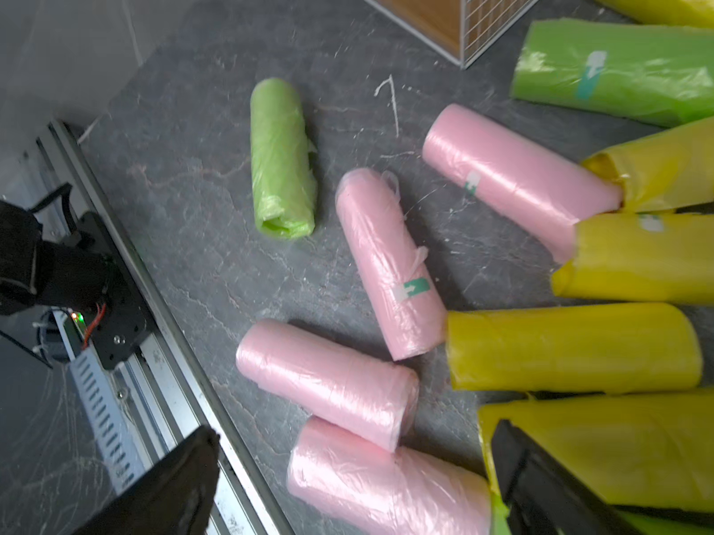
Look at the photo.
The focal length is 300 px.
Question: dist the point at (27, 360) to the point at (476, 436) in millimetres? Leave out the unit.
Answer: 512

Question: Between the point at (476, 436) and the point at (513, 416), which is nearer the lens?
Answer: point at (513, 416)

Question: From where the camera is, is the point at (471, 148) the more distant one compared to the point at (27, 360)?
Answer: Nope

